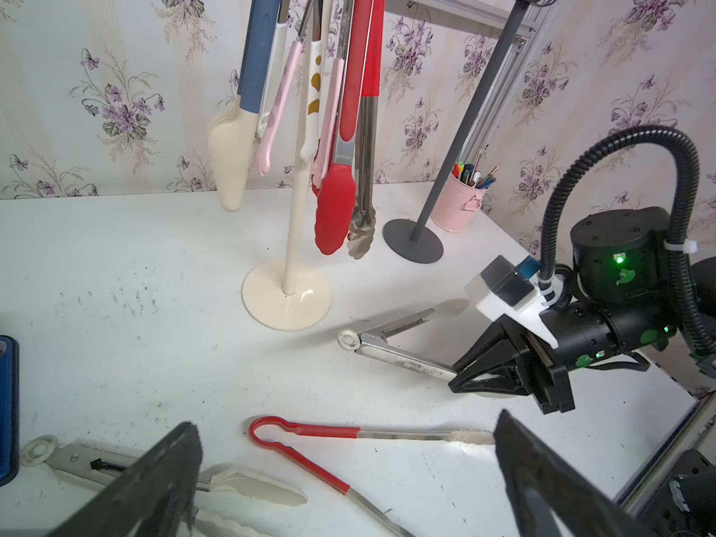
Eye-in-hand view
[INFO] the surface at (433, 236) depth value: 69.9 centimeters.
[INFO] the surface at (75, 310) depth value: 36.8 centimeters.
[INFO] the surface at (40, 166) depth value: 46.2 centimeters.
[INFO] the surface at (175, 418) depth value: 32.1 centimeters.
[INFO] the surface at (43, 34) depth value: 38.3 centimeters.
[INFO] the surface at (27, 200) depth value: 46.1 centimeters.
